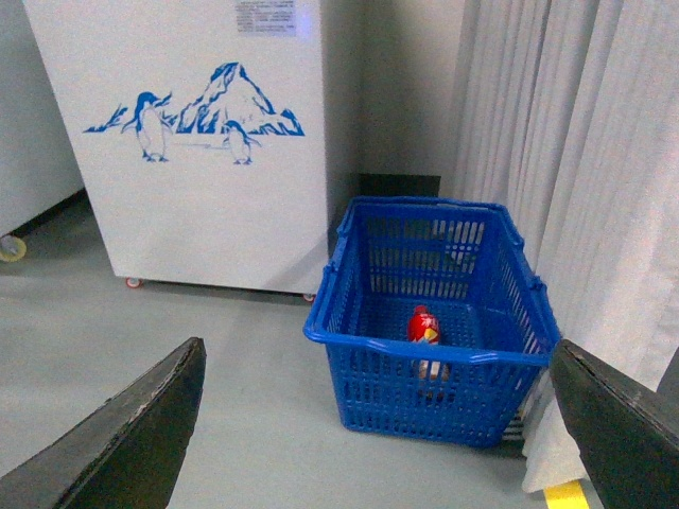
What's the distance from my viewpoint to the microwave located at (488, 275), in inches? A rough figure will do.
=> Not found
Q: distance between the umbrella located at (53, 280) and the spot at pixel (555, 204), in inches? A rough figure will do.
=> Not found
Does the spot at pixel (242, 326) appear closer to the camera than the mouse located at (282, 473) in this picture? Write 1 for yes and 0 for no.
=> No mouse in view
